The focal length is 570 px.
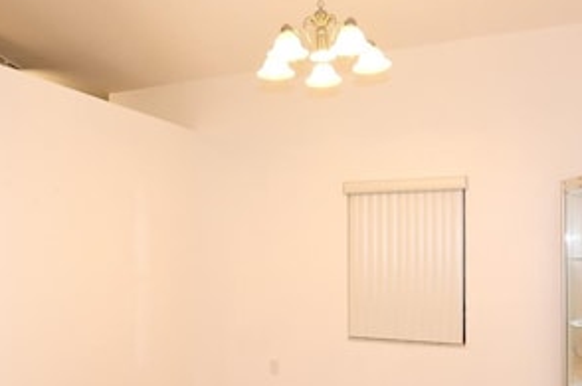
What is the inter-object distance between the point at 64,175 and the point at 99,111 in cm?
62

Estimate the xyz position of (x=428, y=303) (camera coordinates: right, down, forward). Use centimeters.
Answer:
(106, 87, 443)

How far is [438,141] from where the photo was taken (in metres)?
4.51

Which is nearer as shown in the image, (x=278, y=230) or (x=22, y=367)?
(x=22, y=367)

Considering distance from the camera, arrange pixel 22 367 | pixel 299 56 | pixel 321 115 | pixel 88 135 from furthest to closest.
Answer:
pixel 321 115 > pixel 88 135 > pixel 22 367 > pixel 299 56

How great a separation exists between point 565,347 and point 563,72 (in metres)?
1.92

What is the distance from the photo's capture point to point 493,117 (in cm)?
437

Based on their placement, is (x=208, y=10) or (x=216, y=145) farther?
(x=216, y=145)

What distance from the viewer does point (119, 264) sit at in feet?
14.4

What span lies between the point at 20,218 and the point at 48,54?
1954mm

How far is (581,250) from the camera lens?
3.87 m

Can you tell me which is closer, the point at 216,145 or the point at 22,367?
the point at 22,367

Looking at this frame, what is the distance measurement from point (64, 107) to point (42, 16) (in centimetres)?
87

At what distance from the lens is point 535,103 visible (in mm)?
4268

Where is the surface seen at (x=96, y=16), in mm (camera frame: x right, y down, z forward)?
(-1471, -1303, 4339)

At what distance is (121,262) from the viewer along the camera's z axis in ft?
14.4

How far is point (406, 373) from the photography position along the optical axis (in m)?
4.46

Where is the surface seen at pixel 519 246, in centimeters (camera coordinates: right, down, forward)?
(165, 40, 422)

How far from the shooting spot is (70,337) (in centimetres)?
386

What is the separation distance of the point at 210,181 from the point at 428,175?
6.58ft

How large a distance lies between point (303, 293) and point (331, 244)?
0.50 m

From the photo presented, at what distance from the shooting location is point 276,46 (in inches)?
100

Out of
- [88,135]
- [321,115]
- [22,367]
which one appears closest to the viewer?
[22,367]
